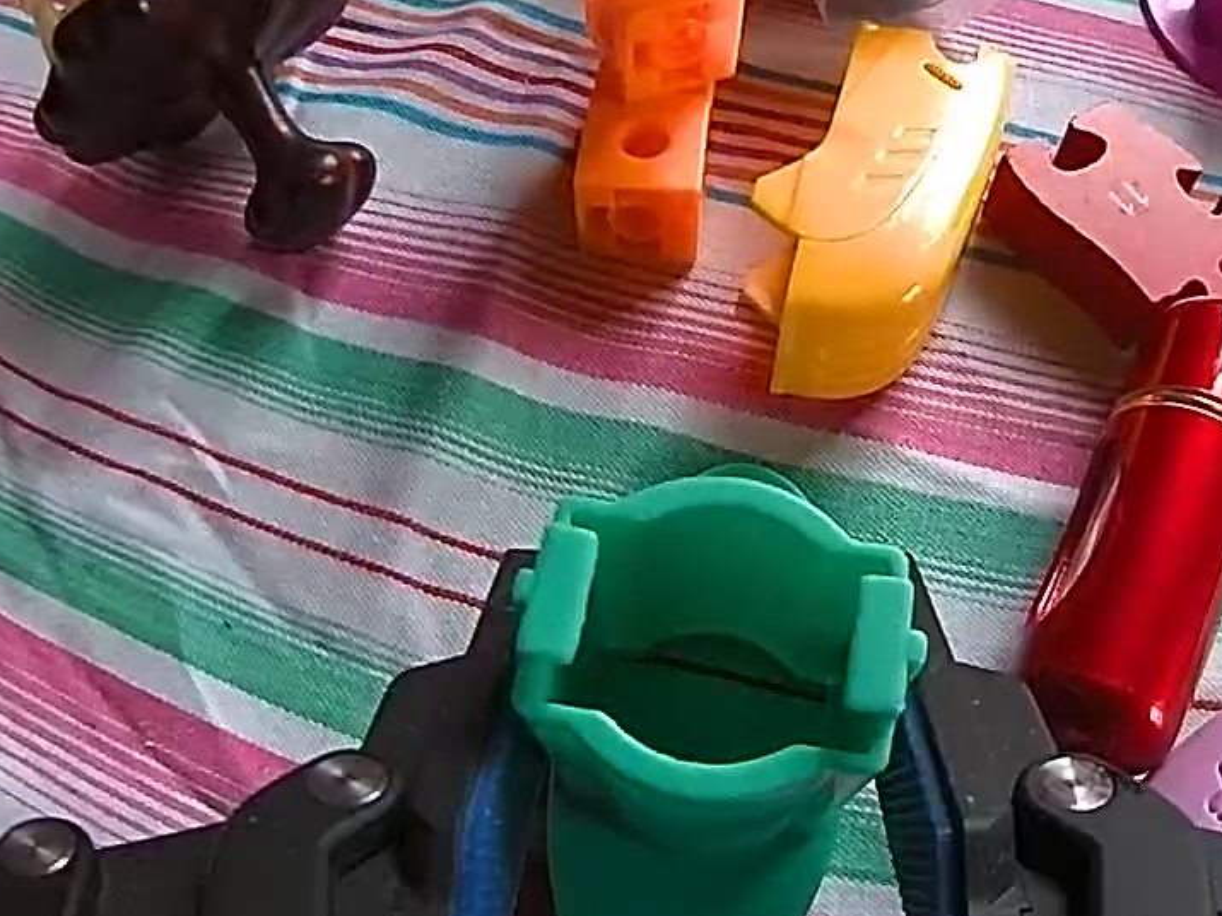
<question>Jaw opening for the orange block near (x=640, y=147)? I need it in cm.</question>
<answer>2.0</answer>
